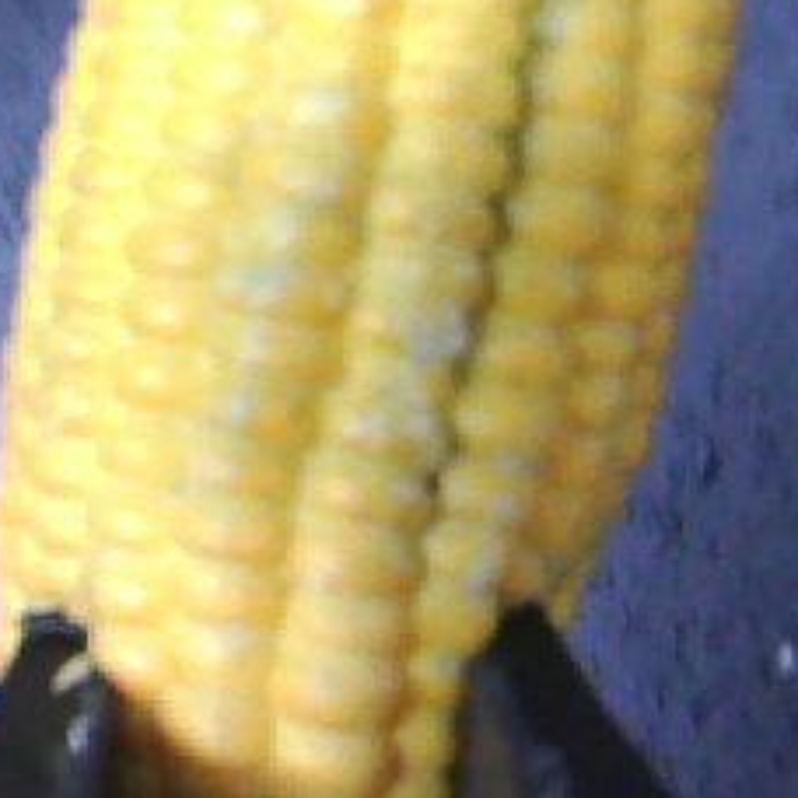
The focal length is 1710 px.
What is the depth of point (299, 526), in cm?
9.3
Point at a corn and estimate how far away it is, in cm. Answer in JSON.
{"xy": [376, 176], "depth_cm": 9.3}
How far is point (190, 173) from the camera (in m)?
0.096
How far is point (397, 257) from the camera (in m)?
0.093
